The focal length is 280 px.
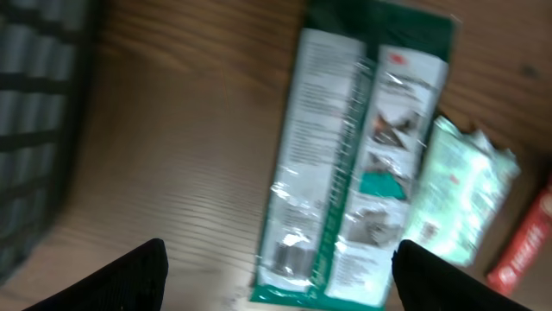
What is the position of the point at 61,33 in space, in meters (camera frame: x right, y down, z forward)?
(-0.143, -0.081, 0.183)

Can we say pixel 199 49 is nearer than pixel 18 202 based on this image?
No

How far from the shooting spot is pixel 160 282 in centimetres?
9.3

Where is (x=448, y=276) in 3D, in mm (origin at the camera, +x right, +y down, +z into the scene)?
(41, 29, 67)

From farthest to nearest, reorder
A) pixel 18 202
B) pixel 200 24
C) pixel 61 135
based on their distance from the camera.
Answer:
pixel 200 24, pixel 61 135, pixel 18 202

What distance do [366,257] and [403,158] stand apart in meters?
0.099

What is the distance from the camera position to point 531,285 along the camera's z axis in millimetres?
302

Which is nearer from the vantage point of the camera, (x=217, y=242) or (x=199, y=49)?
(x=199, y=49)

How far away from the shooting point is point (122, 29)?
0.244 meters

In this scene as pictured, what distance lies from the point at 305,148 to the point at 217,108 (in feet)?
0.290

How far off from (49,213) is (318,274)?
0.246 m

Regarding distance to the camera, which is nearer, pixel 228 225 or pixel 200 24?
pixel 200 24

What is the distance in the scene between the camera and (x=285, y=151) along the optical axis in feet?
0.841

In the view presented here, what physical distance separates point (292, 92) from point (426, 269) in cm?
19.9

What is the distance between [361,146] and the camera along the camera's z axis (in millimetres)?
254

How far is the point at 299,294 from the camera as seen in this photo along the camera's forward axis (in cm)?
27.1

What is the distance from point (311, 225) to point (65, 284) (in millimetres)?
246

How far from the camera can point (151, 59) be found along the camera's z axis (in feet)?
0.815

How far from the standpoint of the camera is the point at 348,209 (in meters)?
0.261

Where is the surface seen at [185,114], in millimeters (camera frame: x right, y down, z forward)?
(-84, -38, 256)

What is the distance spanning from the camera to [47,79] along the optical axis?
18.2 cm

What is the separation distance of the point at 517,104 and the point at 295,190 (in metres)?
0.237

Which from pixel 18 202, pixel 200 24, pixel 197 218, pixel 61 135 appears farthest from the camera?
pixel 197 218
